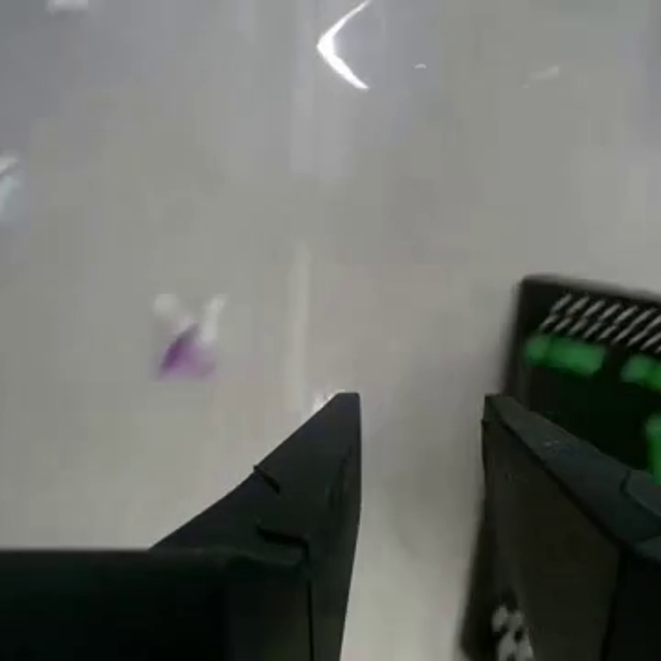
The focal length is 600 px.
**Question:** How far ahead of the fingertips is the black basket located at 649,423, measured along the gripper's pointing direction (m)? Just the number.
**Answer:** 0.146

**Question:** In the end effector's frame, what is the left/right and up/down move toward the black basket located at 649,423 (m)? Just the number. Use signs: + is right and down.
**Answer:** [0.114, 0.083]

